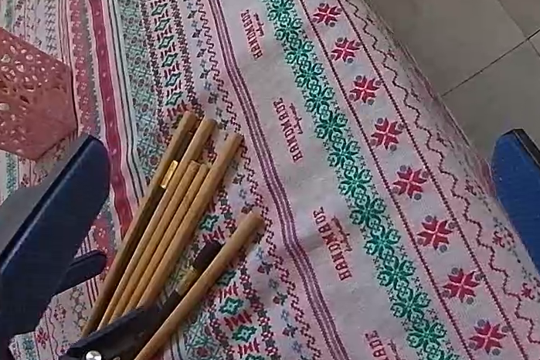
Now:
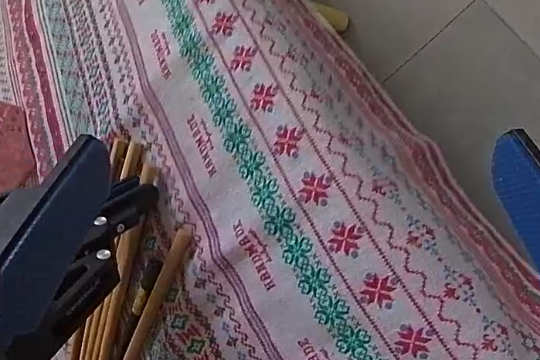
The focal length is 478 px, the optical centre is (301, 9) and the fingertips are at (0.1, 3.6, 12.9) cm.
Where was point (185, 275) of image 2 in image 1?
[246, 258]
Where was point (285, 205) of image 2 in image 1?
[376, 195]
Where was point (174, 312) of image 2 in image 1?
[226, 296]
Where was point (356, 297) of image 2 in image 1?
[438, 291]
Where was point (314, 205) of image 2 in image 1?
[407, 198]
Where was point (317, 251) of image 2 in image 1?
[405, 243]
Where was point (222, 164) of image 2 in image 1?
[309, 149]
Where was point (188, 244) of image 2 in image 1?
[256, 227]
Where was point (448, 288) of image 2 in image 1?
[525, 288]
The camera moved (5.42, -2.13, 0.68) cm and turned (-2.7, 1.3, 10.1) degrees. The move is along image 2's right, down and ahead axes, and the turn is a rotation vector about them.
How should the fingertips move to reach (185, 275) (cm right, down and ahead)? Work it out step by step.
Match in image 1: (246, 258)
Lens distortion: too large to triangulate
Depth by eye ~ 23.7 cm
Right of the camera ~ -6.7 cm
Down from the camera ~ 15.2 cm
From the fingertips = (right, down, depth) - fingertips = (-6.7, 15.2, 23.7) - (0.1, 3.6, 12.9) = (-6.8, 11.6, 10.8) cm
Would the fingertips close on that exact spot? no
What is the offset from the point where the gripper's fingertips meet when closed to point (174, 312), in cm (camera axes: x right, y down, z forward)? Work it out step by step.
Match in image 1: (226, 296)
Lens distortion: too large to triangulate
Depth by eye ~ 22.8 cm
Right of the camera ~ -7.4 cm
Down from the camera ~ 17.5 cm
From the fingertips = (right, down, depth) - fingertips = (-7.4, 17.5, 22.8) - (0.1, 3.6, 12.9) = (-7.5, 13.9, 9.9) cm
Would the fingertips close on that exact spot? no
